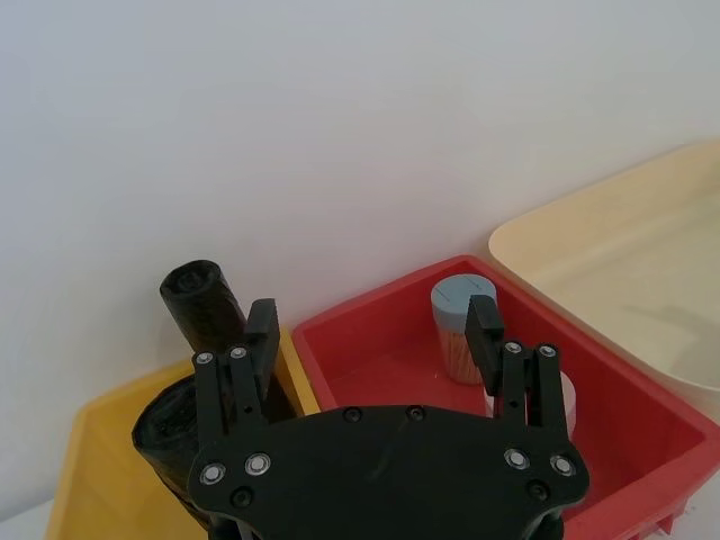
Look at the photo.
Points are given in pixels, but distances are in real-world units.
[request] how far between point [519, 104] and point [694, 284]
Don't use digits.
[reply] two hundred thirty-eight millimetres
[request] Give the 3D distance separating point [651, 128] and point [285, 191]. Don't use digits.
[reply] three hundred eighty-five millimetres
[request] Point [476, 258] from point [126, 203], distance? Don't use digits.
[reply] two hundred eighty-seven millimetres
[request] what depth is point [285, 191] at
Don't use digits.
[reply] three hundred forty-two millimetres
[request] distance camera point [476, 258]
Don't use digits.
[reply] four hundred four millimetres
